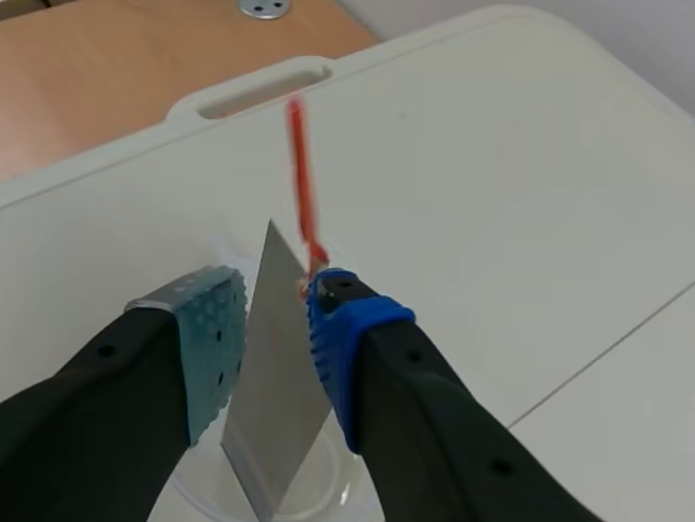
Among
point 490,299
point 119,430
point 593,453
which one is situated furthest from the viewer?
point 490,299

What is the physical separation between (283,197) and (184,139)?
3.01 inches

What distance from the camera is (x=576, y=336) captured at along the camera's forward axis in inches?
12.93

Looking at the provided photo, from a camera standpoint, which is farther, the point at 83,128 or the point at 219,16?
the point at 219,16

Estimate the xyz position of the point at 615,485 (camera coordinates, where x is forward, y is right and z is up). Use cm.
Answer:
(28.4, 13.6, -11.4)

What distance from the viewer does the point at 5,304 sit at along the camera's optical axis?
0.286m

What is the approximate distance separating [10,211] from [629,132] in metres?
0.428

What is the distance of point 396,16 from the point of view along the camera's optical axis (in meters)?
0.763

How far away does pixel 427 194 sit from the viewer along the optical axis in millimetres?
370

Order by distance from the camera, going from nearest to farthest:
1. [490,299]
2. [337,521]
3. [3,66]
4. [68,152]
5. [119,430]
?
[119,430] < [337,521] < [490,299] < [68,152] < [3,66]

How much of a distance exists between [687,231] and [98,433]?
40.8 centimetres

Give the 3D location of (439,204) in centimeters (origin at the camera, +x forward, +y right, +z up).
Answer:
(36.7, 5.9, 3.6)

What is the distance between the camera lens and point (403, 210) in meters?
0.360

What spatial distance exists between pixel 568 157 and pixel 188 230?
10.61 inches

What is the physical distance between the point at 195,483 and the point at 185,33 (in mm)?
665

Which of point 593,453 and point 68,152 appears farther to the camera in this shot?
point 68,152

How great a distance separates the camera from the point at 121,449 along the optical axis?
0.273ft

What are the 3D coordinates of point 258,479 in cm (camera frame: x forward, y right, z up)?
(23.5, -3.8, -9.3)

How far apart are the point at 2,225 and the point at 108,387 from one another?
281mm

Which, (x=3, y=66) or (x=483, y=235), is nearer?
(x=483, y=235)

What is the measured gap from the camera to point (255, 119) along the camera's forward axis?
38.0 centimetres

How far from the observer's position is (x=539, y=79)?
0.450m

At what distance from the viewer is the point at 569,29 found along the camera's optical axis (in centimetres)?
49.3
